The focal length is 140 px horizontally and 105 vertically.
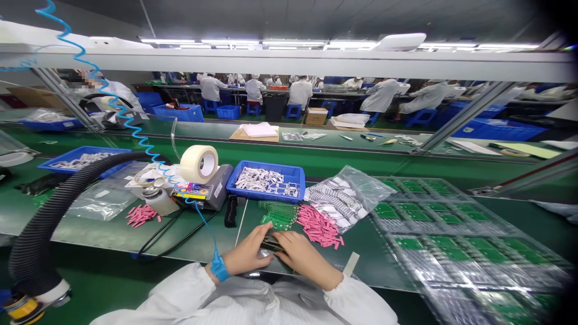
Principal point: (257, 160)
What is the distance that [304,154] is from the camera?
1134 mm

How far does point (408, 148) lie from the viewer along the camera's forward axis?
35.81 inches

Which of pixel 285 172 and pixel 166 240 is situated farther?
pixel 285 172

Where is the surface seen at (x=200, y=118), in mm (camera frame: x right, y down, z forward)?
(-955, -925, 2351)

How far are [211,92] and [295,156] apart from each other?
3.348 m

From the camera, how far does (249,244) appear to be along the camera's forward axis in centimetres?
31.1

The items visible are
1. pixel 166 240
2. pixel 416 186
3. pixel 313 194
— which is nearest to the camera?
pixel 166 240

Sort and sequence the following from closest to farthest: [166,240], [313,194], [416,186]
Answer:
1. [166,240]
2. [313,194]
3. [416,186]

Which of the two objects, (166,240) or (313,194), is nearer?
(166,240)

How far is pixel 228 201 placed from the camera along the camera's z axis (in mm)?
467

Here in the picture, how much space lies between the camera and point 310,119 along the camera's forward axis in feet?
10.482

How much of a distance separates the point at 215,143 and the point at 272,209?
1.292 metres

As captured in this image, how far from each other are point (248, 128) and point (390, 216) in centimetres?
93.8

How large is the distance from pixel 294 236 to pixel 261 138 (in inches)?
28.10

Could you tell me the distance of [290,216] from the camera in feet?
1.392

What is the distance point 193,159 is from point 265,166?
0.317m

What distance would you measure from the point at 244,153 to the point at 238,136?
1.689 feet

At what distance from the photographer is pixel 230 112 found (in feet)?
11.812

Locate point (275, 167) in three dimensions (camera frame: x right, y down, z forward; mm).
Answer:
(71, 41, 577)

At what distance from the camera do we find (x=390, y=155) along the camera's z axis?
3.062 ft

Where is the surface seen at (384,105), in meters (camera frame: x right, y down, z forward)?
(2.915, -1.673, 3.237)

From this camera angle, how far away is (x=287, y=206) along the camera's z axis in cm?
44.8
